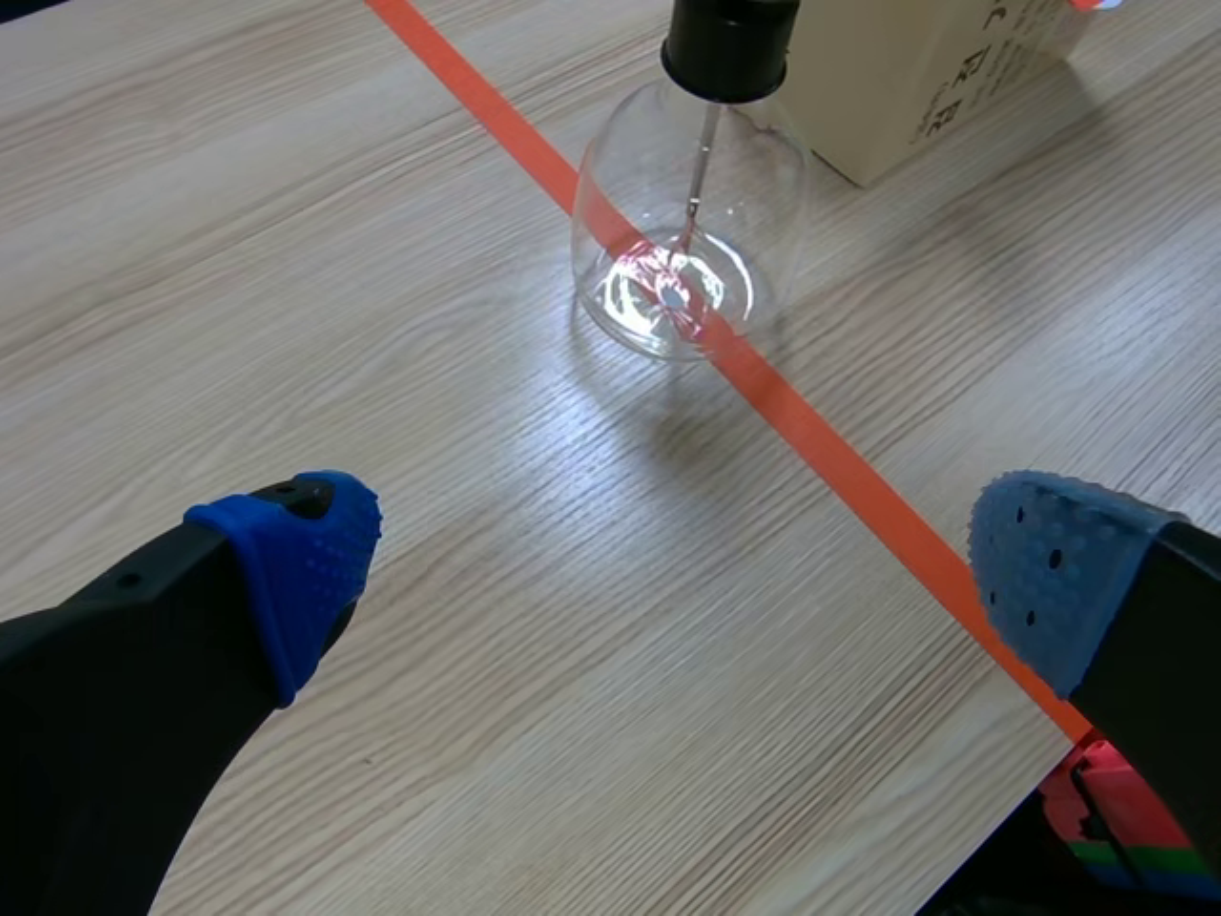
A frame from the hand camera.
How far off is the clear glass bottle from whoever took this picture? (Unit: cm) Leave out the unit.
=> 26
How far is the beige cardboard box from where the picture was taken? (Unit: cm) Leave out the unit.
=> 33
